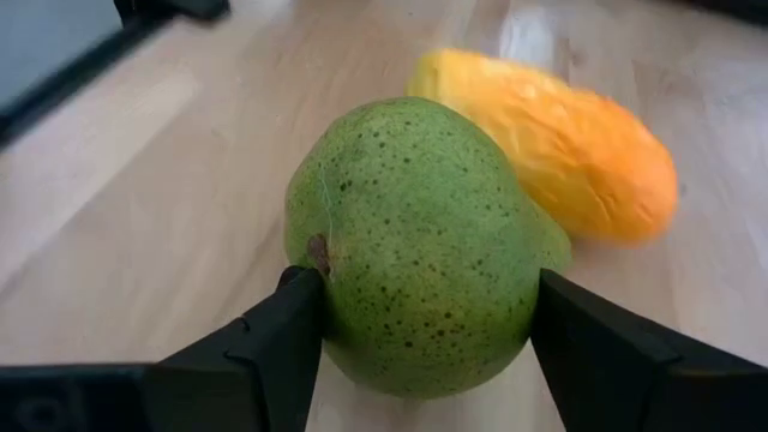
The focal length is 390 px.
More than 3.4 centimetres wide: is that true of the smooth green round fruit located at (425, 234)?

yes

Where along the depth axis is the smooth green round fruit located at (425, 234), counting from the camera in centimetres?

Approximately 7.7 centimetres.

